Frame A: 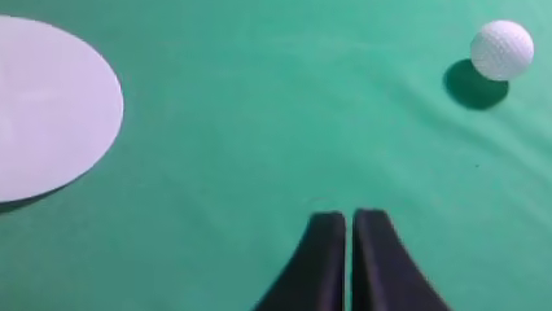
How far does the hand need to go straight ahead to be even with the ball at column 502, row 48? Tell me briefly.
281 millimeters more.
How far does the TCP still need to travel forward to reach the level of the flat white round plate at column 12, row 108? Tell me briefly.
196 millimeters along the approach axis.
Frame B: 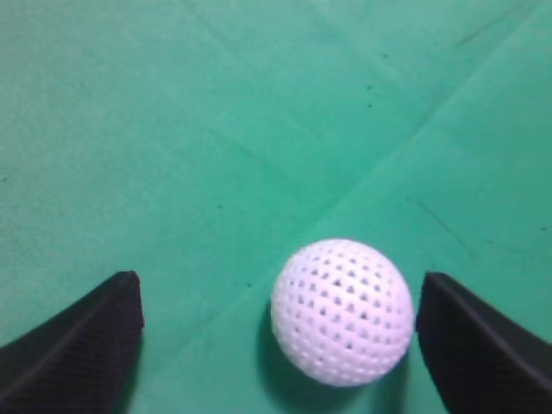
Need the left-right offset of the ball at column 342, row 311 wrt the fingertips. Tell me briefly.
15 millimeters to the right, more or less.
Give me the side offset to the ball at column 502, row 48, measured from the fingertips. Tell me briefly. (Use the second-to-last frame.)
Something like 96 millimeters to the right.
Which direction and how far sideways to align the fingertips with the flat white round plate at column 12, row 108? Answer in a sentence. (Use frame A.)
That's 169 millimeters to the left.
